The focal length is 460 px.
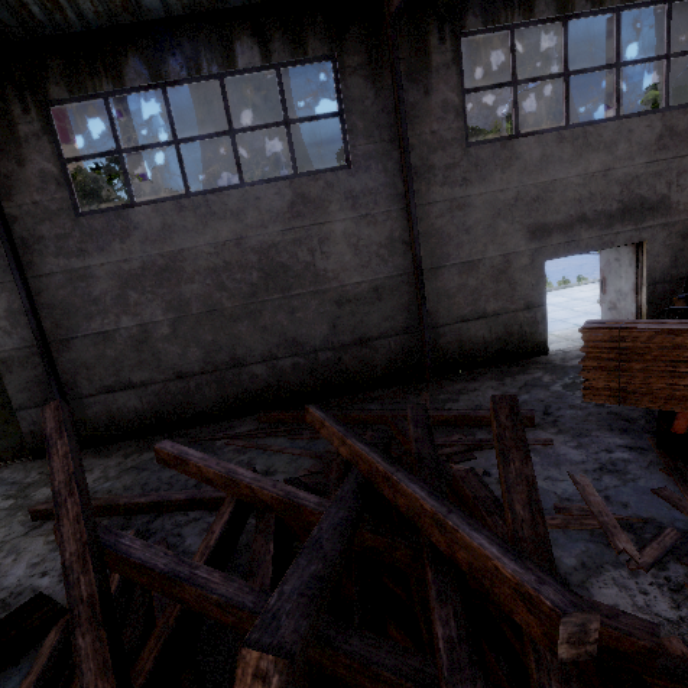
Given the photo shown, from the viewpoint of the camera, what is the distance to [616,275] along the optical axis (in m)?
12.1

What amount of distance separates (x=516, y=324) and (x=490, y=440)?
4334mm

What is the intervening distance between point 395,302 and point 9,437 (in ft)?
29.8

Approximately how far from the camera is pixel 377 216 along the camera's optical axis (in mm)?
9898

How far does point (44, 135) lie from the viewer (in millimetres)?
8391

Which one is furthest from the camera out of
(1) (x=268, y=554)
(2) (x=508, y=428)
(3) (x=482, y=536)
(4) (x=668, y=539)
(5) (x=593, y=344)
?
(5) (x=593, y=344)

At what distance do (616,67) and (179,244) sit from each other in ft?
31.7

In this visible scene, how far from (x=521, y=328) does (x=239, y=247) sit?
6617 millimetres

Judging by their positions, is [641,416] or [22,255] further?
[22,255]

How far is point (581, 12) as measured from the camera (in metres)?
9.88

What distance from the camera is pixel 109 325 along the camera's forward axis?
9.32m

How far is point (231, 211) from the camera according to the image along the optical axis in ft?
30.6

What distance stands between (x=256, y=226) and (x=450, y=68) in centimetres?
490

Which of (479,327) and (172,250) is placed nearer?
(172,250)

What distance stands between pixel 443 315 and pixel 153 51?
25.5ft

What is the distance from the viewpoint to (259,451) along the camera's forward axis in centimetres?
846

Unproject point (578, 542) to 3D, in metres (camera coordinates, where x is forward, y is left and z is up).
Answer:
(5.21, -2.53, -2.17)

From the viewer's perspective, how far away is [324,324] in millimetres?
10172

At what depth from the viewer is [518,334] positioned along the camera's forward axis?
11.1 metres

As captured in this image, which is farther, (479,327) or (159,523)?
(479,327)

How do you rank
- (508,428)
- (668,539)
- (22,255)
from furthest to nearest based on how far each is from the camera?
(22,255)
(668,539)
(508,428)

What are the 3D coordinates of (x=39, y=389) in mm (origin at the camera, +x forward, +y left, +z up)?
(9303, 6505, -971)

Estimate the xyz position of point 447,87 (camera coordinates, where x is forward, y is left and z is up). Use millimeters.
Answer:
(9626, -2009, 5088)
